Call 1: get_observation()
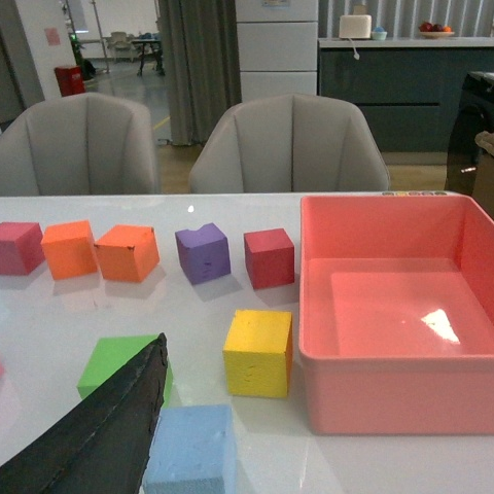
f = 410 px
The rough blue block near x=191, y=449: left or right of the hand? left
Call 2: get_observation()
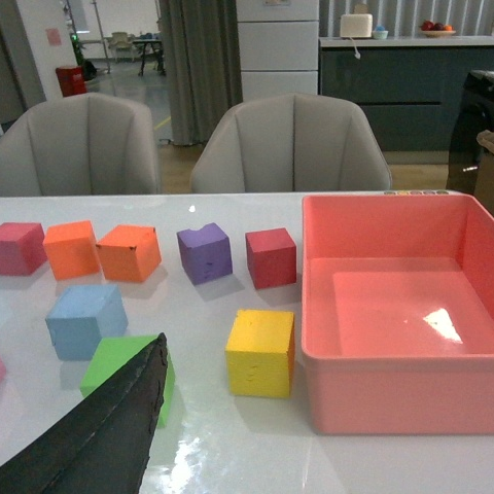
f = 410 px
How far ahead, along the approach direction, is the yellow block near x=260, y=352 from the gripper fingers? roughly 8.1 inches
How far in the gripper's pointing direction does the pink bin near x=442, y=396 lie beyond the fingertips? roughly 6.2 inches
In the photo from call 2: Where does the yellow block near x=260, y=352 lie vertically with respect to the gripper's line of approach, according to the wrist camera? 7.9 inches down
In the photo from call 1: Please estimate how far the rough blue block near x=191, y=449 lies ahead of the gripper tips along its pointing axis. roughly 4.1 inches
